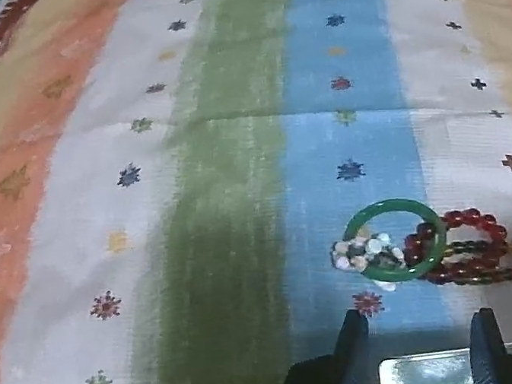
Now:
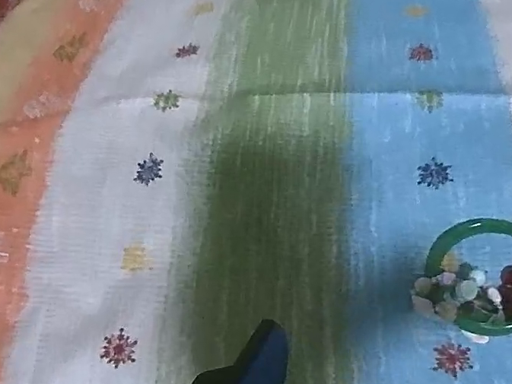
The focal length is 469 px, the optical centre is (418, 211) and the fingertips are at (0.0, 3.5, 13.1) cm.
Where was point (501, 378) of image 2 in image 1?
[408, 317]
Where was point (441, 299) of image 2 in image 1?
[355, 255]
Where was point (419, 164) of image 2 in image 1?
[338, 164]
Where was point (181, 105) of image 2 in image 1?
[153, 128]
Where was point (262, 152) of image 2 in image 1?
[217, 160]
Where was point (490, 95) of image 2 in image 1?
[395, 110]
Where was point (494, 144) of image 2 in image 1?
[398, 146]
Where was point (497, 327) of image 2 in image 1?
[399, 273]
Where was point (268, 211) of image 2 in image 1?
[223, 201]
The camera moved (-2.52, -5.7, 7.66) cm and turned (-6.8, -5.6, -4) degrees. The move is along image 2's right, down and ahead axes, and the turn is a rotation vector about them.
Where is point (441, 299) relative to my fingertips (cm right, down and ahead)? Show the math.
In image 1: (355, 255)
Lens distortion: small
Corrected for the turn = (355, 255) rotated by (6.8, 5.6, 4) degrees = (400, 196)
Shift in y = 196 − 299 = -103 px
Pixels from centre = 196 − 211 = -15 px
Depth = (focal length × move down − pixels from centre × move ahead) / shift = (469 × (-5.7) − (-15) × 7.66) / (-103) = (-2673.3 − (-114.9)) / (-103) = -2558.4 / (-103) = 24.8 cm
Right of the camera = (x − centre x) × depth / focal length = (441 − 418) × 24.8 / 469 = 1.2 cm
Down from the camera = (y − centre y) × depth / focal length = (299 − 211) × 24.8 / 469 = 4.7 cm
From the fingertips = (right, down, depth) − fingertips = (1.2, 4.7, 24.8) − (0.0, 3.5, 13.1) = (1.2, 1.2, 11.7) cm
Between the fingers? no
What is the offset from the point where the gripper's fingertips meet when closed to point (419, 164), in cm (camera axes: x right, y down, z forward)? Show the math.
In image 1: (338, 164)
Lens distortion: small
Corrected for the turn = (338, 164) rotated by (6.8, 5.6, 4) degrees = (389, 104)
Shift in y = 104 − 164 = -60 px
Pixels from centre = 104 − 211 = -107 px
Depth = (focal length × move down − pixels from centre × move ahead) / shift = (469 × (-5.7) − (-107) × 7.66) / (-60) = (-2673.3 − (-819.62)) / (-60) = -1853.68 / (-60) = 30.9 cm
Right of the camera = (x − centre x) × depth / focal length = (419 − 418) × 30.9 / 469 = 0.1 cm
Down from the camera = (y − centre y) × depth / focal length = (164 − 211) × 30.9 / 469 = -3.1 cm
From the fingertips = (right, down, depth) − fingertips = (0.1, -3.1, 30.9) − (0.0, 3.5, 13.1) = (0.1, -6.6, 17.8) cm
Between the fingers? no
